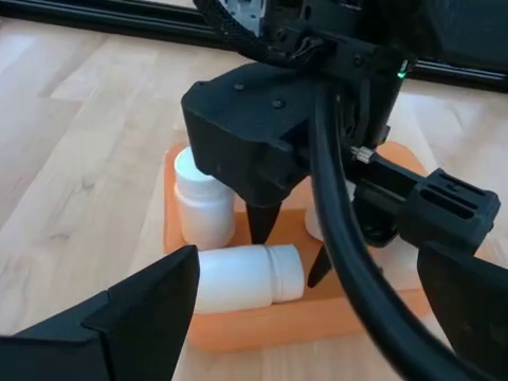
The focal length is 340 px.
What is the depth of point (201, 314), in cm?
20.3
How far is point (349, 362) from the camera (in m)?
0.218
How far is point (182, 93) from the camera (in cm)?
38.0
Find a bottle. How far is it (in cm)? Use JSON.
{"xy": [252, 275], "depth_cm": 20.9}
